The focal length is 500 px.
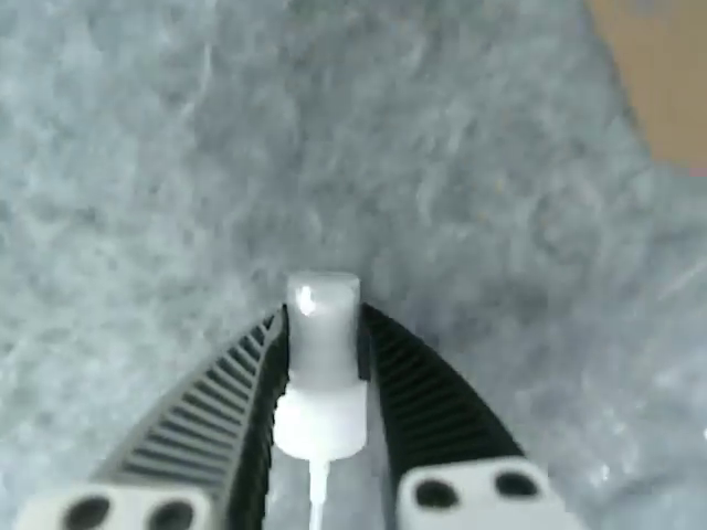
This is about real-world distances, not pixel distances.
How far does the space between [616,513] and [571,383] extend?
42mm

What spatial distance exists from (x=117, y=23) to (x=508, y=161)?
89 millimetres

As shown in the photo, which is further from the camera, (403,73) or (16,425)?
(16,425)

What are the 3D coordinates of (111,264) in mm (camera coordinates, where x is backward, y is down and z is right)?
(-121, -1, -58)

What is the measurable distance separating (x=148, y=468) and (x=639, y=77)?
119mm

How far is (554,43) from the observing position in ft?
0.339

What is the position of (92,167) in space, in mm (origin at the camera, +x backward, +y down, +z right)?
(-115, -24, -60)

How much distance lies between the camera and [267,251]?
0.118 meters

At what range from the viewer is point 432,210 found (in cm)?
11.4

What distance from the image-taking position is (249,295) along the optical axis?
121mm

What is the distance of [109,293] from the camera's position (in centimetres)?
12.3

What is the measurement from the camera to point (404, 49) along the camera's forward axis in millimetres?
105

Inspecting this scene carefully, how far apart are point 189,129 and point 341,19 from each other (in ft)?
0.134

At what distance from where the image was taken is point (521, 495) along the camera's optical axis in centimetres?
7.5

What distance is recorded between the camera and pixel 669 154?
108mm

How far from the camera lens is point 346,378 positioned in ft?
0.408

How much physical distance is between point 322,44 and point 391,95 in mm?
18

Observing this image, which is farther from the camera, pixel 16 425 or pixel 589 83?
pixel 16 425

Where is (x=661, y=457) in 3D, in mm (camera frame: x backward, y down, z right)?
(-129, 48, 80)
